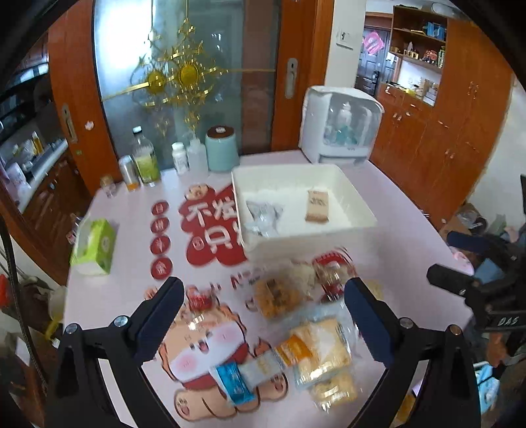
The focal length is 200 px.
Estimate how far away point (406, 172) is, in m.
1.652
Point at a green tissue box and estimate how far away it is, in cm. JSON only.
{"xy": [95, 244], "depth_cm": 34.8}
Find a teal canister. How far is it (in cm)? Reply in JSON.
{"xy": [222, 148], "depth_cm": 58.1}
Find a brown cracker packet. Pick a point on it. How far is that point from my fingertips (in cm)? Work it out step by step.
Where the fingertips would meet: at (261, 275), depth: about 13.1 cm
Brown cracker packet: at (317, 206), depth: about 53.5 cm
Ahead = object depth - fingertip depth = 53.5 - 13.1 = 40.4 cm
Right of the fingertips: about 15.3 cm
Down from the fingertips: about -7.8 cm
Straight-line distance = sqrt(ahead^2 + right^2 + down^2) = sqrt(40.4^2 + 15.3^2 + (-7.8)^2) = 43.9 cm
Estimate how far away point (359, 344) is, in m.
0.307
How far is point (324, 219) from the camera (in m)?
0.510
